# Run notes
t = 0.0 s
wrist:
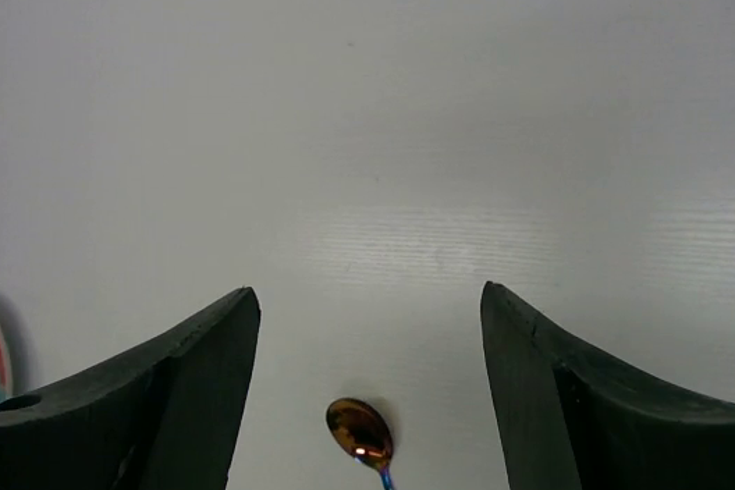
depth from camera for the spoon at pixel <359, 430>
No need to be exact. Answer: Approx. 34 centimetres
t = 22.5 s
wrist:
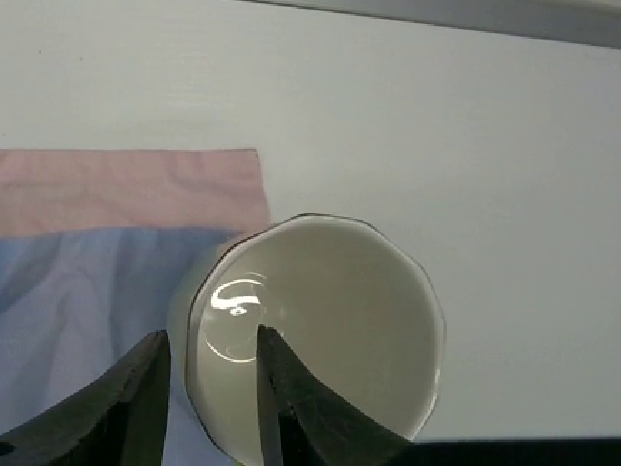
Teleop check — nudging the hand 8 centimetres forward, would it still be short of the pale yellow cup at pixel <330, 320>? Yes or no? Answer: No
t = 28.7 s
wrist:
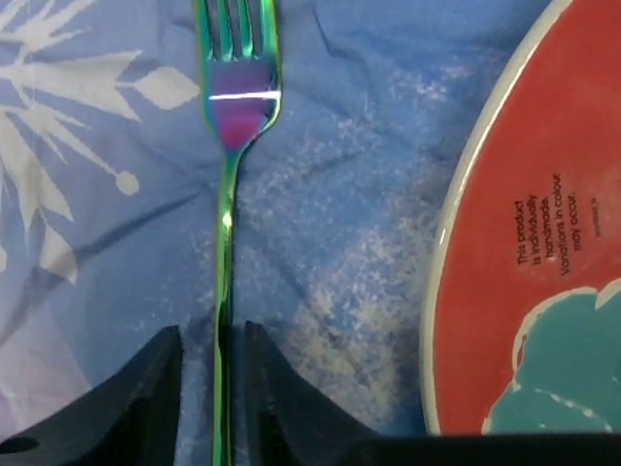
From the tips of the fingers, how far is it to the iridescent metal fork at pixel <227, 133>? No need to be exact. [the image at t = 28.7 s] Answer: Approx. 5 centimetres
